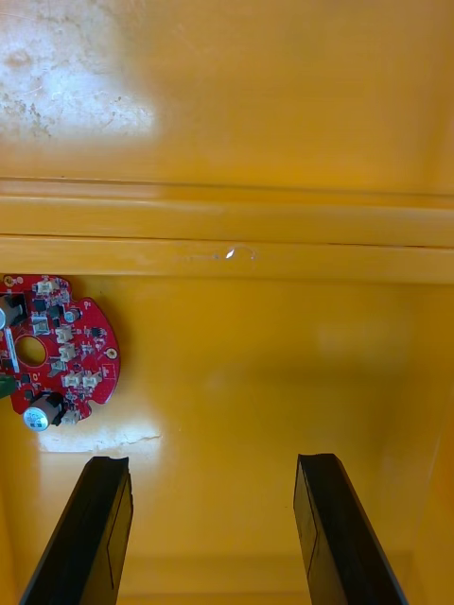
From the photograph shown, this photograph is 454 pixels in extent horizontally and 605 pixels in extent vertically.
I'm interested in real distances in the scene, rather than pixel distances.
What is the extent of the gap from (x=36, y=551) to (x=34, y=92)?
0.309 m

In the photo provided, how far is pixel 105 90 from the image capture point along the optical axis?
0.186m

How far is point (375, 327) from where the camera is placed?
22.8 centimetres

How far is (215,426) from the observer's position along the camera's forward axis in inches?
9.65

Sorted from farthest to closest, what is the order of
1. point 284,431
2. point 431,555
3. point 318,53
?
point 431,555 > point 284,431 > point 318,53

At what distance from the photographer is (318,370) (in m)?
0.235

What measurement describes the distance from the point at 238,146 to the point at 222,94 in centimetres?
2.6

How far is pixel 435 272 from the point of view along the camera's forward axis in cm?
15.1

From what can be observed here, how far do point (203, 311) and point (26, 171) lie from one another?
12.3cm

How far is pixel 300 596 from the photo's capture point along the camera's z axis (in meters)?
0.293

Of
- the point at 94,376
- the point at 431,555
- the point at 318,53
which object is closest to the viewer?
the point at 318,53

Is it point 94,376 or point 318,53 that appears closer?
point 318,53

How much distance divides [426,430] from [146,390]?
191mm

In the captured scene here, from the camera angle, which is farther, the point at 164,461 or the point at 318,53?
the point at 164,461

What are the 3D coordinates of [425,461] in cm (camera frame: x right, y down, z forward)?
(14.6, 11.9, 25.9)

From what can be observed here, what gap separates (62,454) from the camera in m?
0.248

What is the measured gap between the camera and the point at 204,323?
224 mm

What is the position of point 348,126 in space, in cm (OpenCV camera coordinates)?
(6.9, -8.8, 19.4)

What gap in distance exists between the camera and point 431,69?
0.616 feet

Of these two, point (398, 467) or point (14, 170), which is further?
point (398, 467)

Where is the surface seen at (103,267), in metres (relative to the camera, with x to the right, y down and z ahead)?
(-0.045, -0.010, 0.146)

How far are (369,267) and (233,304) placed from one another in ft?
0.295

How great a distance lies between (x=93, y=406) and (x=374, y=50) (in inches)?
10.05
